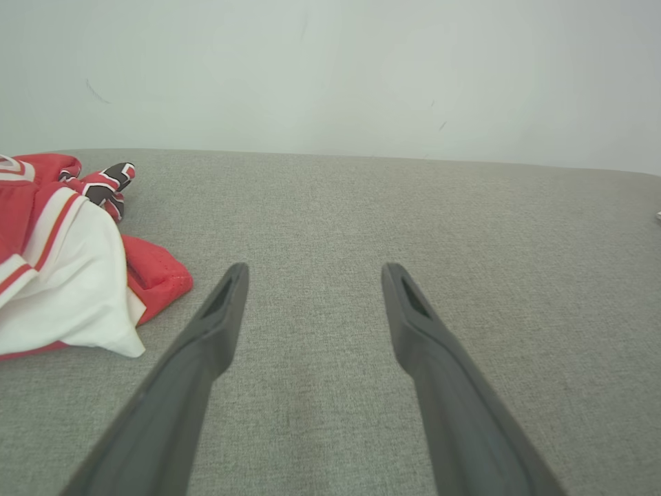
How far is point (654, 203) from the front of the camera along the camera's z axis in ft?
1.446

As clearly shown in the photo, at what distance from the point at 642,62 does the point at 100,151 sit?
0.872 m

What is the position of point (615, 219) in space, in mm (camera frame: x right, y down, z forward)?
(311, -31, 375)

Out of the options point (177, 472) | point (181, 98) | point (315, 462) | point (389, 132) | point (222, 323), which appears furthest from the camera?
point (389, 132)

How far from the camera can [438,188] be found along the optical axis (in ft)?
1.215

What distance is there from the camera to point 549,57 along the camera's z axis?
1.804 feet

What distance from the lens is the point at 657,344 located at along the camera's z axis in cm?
24.5

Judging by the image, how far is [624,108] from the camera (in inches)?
24.95

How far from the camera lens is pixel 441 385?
2.77 inches

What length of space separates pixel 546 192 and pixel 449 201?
147 mm

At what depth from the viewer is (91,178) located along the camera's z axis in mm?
231

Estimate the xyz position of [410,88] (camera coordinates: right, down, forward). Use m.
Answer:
(0.129, -0.258, 0.542)

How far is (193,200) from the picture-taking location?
0.294 meters

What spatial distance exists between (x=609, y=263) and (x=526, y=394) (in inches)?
7.11

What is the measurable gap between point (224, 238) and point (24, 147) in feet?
1.589

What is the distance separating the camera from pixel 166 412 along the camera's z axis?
0.200 feet

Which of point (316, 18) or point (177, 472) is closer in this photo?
point (177, 472)

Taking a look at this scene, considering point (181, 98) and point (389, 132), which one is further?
point (389, 132)

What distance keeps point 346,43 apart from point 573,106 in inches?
17.35

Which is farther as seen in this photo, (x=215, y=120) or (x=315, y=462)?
(x=215, y=120)

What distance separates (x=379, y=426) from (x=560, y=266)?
21.6 cm

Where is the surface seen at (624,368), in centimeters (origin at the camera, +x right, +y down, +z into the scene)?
(19.4, 8.0, 22.6)

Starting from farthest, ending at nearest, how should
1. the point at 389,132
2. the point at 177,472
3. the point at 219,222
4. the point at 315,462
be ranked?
the point at 389,132, the point at 219,222, the point at 315,462, the point at 177,472
